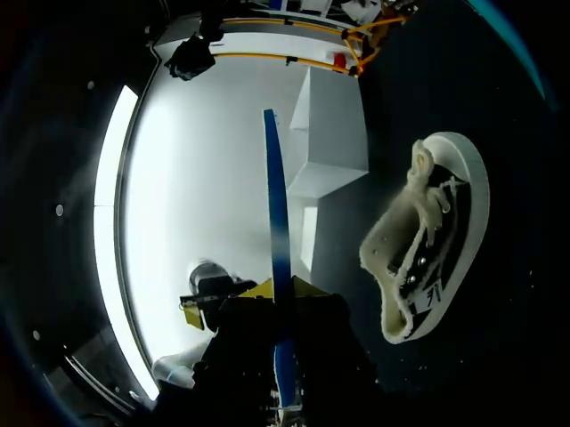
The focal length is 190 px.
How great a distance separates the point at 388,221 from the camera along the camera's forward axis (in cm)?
17.8

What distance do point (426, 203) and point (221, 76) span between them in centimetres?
204.5

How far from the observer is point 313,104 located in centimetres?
37.2

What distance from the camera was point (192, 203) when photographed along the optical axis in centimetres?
139.8

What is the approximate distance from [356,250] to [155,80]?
2.468 m

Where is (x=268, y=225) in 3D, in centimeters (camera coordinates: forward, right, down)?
(148.5, -14.1, 11.1)

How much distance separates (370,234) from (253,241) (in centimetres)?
133.7

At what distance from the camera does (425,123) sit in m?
0.200

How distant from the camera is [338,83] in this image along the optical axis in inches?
15.35

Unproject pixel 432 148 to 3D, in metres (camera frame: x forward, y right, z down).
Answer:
(0.142, 0.150, -0.065)

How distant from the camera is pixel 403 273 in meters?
0.126

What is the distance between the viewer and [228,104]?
4.801 feet

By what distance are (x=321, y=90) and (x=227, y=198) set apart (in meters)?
1.213

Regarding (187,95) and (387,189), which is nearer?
(387,189)

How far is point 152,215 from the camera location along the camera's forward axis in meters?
1.333

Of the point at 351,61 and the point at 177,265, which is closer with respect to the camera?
the point at 177,265

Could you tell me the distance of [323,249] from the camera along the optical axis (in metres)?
0.647

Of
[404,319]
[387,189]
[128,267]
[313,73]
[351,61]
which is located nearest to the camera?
[404,319]

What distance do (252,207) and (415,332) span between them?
1399 mm

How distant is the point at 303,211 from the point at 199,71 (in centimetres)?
143.6

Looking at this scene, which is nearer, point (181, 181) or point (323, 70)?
point (323, 70)

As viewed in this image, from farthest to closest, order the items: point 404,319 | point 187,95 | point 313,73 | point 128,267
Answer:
point 187,95, point 128,267, point 313,73, point 404,319

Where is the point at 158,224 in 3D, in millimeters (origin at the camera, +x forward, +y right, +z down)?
(1342, -1099, 113)
